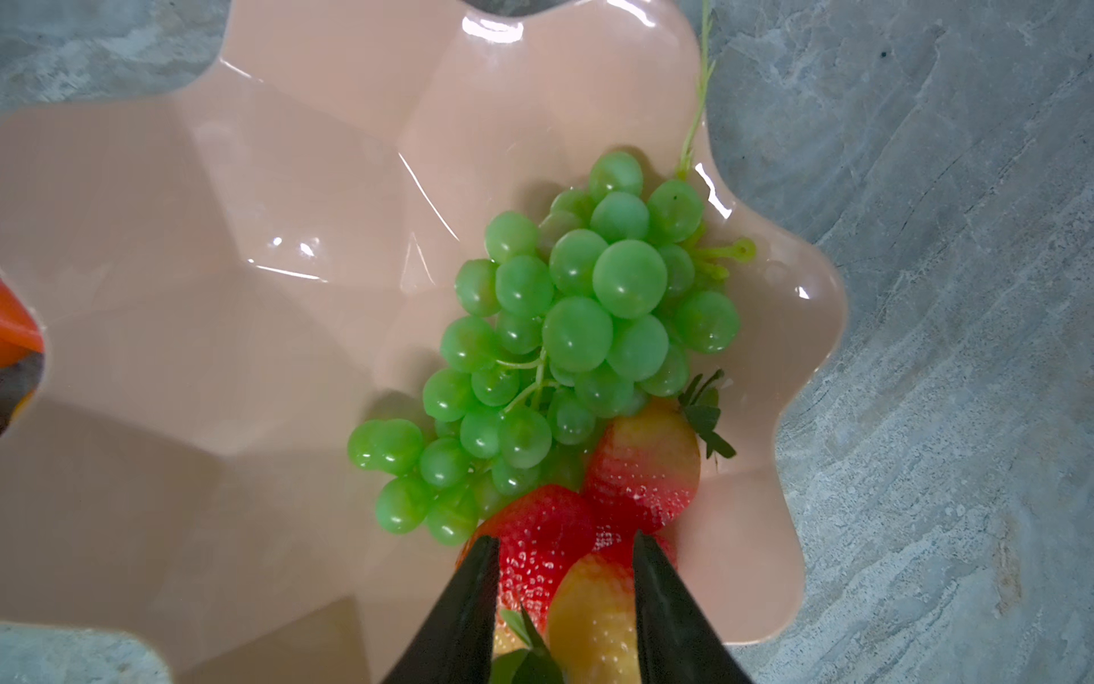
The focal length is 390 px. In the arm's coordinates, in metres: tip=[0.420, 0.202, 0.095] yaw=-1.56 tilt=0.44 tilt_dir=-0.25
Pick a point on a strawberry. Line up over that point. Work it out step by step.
Strawberry: pixel (533, 563)
Where the gripper would land: (543, 484)
Offset right in the picture ≈ -0.004 m
Offset up in the picture ≈ -0.019 m
Picture right, in the arm's axes = (cos(yaw), sin(yaw)) = (cos(-1.56), sin(-1.56)) = (0.011, -1.000)
Picture up, in the arm's axes = (-sin(yaw), cos(yaw)) = (1.000, 0.011)
Move = offset right × picture right + offset up × picture up = -0.004 × (0.011, -1.000) + (-0.019) × (1.000, 0.011) = (-0.019, 0.004) m
Goal = tip + move = (0.420, 0.202) + (-0.019, 0.004) = (0.401, 0.206) m
Distance to move = √((-0.019)² + 0.004²) = 0.019 m
Already lined up (within 0.02 m)? 0.019 < 0.02, so yes
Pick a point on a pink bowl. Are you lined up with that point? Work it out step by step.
Pink bowl: pixel (237, 267)
Where the gripper would land: (543, 484)
Offset right in the picture ≈ -0.106 m
Offset up in the picture ≈ 0.072 m
Picture right, in the arm's axes = (cos(yaw), sin(yaw)) = (cos(-1.56), sin(-1.56)) = (0.011, -1.000)
Picture up, in the arm's axes = (-sin(yaw), cos(yaw)) = (1.000, 0.011)
Move = offset right × picture right + offset up × picture up = -0.106 × (0.011, -1.000) + 0.072 × (1.000, 0.011) = (0.071, 0.107) m
Goal = tip + move = (0.420, 0.202) + (0.071, 0.107) = (0.491, 0.309) m
Distance to move = √(0.071² + 0.107²) = 0.128 m
Lined up (within 0.02 m)? 0.128 ≥ 0.02, so no
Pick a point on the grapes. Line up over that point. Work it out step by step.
Grapes: pixel (563, 331)
Where the gripper would land: (543, 484)
Offset right in the picture ≈ 0.003 m
Offset up in the picture ≈ 0.052 m
Picture right, in the arm's axes = (cos(yaw), sin(yaw)) = (cos(-1.56), sin(-1.56)) = (0.011, -1.000)
Picture up, in the arm's axes = (-sin(yaw), cos(yaw)) = (1.000, 0.011)
Move = offset right × picture right + offset up × picture up = 0.003 × (0.011, -1.000) + 0.052 × (1.000, 0.011) = (0.052, -0.002) m
Goal = tip + move = (0.420, 0.202) + (0.052, -0.002) = (0.472, 0.200) m
Distance to move = √(0.052² + (-0.002)²) = 0.052 m
Already lined up (within 0.02 m)? 0.052 ≥ 0.02, so no
